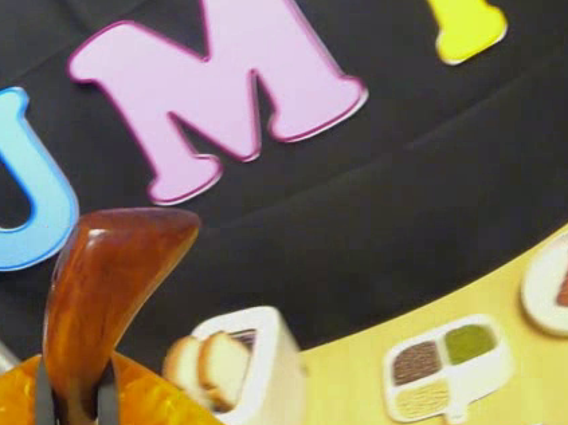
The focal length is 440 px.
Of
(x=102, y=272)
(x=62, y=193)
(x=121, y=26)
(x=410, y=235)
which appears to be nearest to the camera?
(x=102, y=272)

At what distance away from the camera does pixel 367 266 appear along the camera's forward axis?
2.418 ft

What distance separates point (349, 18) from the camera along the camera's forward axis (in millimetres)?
575

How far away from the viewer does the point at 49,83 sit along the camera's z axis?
54.7 centimetres

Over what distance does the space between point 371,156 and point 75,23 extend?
504mm

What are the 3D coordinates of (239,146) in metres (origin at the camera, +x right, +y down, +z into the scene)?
(-0.065, -0.109, 0.629)

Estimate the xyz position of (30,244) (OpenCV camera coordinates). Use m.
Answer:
(-0.421, 0.071, 0.633)

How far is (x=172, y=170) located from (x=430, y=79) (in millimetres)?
444

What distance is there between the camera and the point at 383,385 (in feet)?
1.82

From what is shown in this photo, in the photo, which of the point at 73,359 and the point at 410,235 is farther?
the point at 410,235

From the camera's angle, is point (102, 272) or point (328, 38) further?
point (328, 38)

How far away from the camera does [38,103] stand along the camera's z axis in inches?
21.79

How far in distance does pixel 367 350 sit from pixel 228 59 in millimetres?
530

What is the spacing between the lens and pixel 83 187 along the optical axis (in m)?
0.61

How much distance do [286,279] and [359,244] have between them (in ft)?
0.45

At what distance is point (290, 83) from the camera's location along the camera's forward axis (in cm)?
60.0

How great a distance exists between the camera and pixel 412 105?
635 mm

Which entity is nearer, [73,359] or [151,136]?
[73,359]

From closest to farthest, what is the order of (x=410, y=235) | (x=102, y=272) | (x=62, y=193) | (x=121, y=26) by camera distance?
1. (x=102, y=272)
2. (x=121, y=26)
3. (x=62, y=193)
4. (x=410, y=235)

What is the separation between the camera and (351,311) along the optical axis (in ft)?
2.54

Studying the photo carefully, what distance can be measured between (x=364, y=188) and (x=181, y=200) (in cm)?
29.2

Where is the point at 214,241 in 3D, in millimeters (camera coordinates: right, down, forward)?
(-111, 53, 684)

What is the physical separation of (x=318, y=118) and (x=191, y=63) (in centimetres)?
20.7
